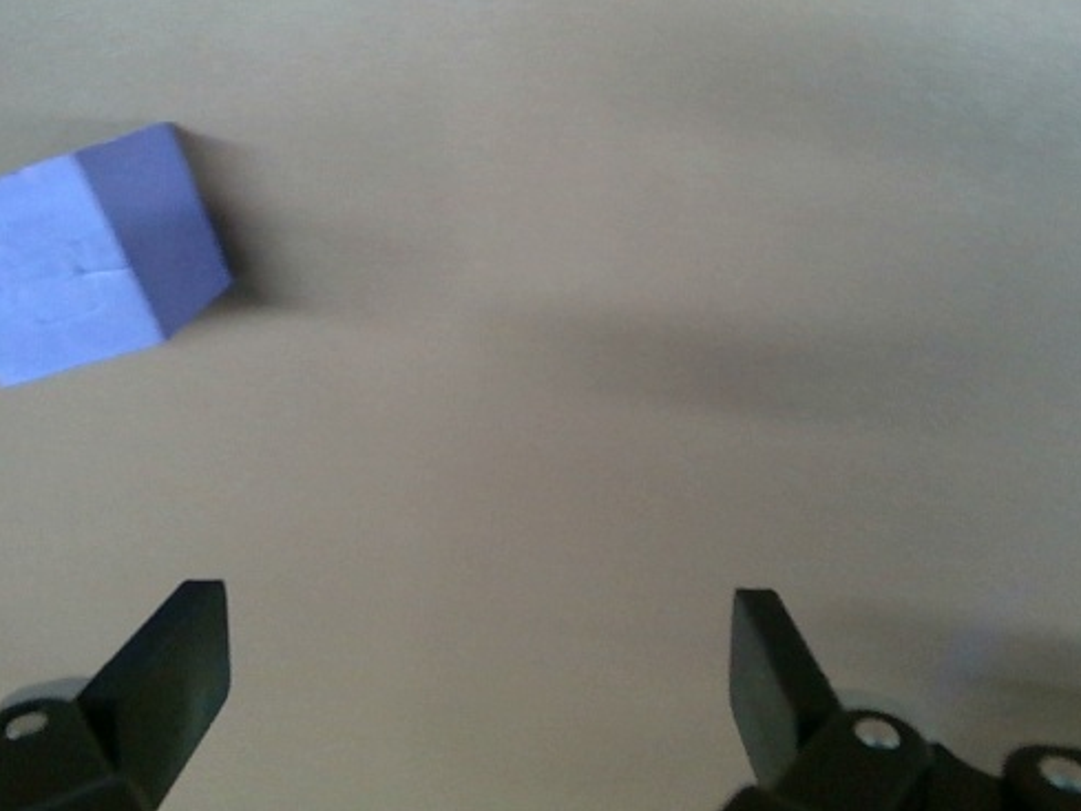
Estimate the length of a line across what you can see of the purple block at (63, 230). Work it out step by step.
Actual size ≈ 6.2 cm
Edges: (40, 161), (107, 358)
Apparent size = √((107 − 40)² + (358 − 161)²) = 208 px
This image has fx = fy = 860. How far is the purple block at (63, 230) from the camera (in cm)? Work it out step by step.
Distance from the camera = focal length × actual size ÷ apparent size = 860 × 6.2 ÷ 208 = 25.6 cm
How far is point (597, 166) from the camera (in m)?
0.297
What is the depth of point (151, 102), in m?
0.296
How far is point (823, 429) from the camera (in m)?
0.328
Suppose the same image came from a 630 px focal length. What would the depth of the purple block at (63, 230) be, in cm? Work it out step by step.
Distance from the camera = focal length × actual size ÷ apparent size = 630 × 6.2 ÷ 208 = 18.8 cm
